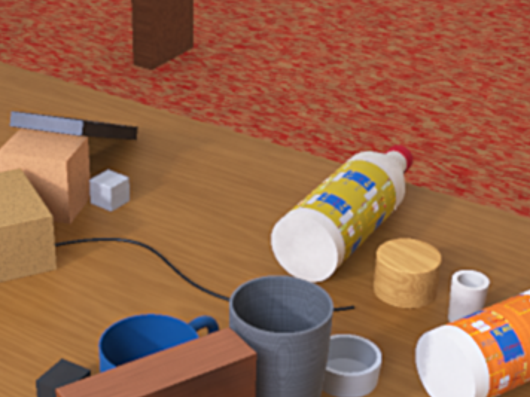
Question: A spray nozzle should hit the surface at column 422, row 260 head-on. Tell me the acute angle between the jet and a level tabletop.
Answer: approximately 90°

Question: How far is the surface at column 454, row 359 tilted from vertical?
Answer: approximately 0°

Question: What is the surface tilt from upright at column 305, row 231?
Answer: approximately 0°

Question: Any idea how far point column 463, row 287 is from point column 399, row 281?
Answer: approximately 6 cm

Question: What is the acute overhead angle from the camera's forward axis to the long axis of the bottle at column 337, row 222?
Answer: approximately 29°

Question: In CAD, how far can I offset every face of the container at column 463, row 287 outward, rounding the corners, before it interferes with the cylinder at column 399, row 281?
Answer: approximately 2 cm

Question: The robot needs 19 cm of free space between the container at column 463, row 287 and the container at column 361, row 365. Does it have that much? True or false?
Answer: false

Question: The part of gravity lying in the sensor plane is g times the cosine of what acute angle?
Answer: approximately 29°

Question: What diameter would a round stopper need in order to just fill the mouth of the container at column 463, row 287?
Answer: approximately 2 cm

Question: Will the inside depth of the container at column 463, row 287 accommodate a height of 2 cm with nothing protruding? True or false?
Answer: true

